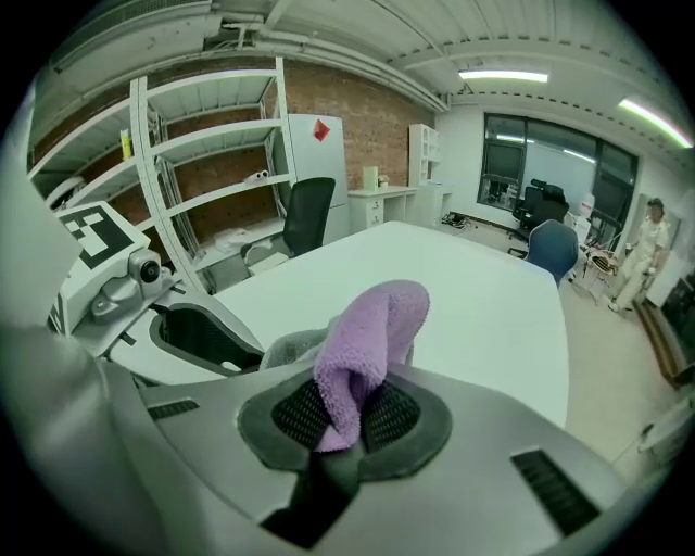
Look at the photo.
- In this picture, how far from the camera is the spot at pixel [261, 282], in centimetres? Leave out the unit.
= 36.8
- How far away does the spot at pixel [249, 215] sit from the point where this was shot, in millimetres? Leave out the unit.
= 1620
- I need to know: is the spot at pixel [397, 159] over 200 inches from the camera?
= No.
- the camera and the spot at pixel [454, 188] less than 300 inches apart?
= Yes.
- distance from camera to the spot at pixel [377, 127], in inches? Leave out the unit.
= 84.1
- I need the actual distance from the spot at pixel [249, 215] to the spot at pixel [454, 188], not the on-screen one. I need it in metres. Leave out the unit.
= 4.361
